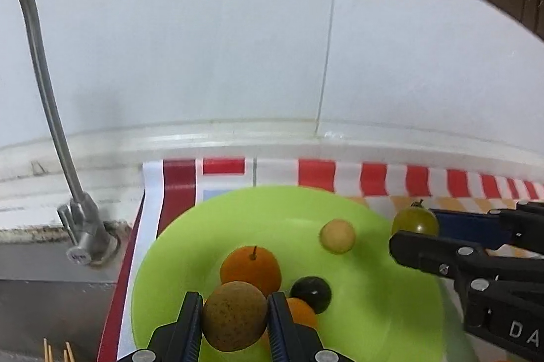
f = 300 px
**To check whether a tray fits between them, you run a ruler from the speckled brown fruit seen at column 233, row 315 toward the pale yellow fruit seen at column 338, row 234. Which way in the picture does it point, right or left?
a) left
b) right**
b)

**Advising a photographer using on-camera flash on two matching objects: which risks being underexposed, the speckled brown fruit seen at column 233, row 315 or the orange seen at column 250, row 263?
a) the orange
b) the speckled brown fruit**
a)

**Which way would a fan aimed from the pale yellow fruit seen at column 338, row 234 at the speckled brown fruit seen at column 233, row 315 push the air, right or left as seen by the camera?
a) right
b) left**
b)

**If the photo were a map with north at the top, would the pale yellow fruit seen at column 338, row 234 be north of the dark round fruit seen at column 313, row 290?
a) yes
b) no**
a)

**Of the statements the speckled brown fruit seen at column 233, row 315 is nearer or the pale yellow fruit seen at column 338, row 234 is nearer, regarding closeness to the lens, which one is an error?
a) the pale yellow fruit is nearer
b) the speckled brown fruit is nearer**
a)

